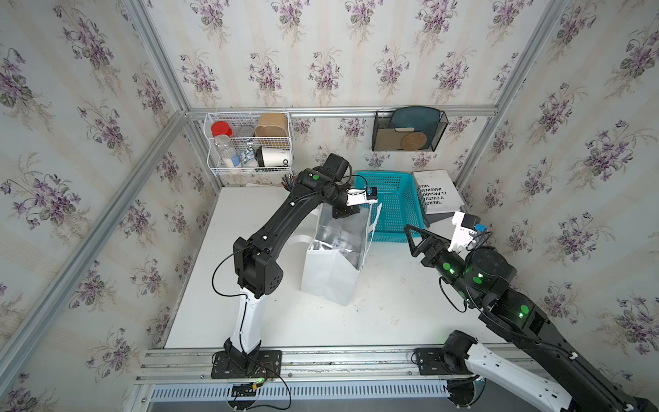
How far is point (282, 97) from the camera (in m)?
0.958
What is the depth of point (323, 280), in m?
0.793
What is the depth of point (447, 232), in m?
1.058
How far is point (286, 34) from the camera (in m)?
0.801
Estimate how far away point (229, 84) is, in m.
0.912
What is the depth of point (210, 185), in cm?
120.3
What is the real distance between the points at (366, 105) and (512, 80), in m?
0.511
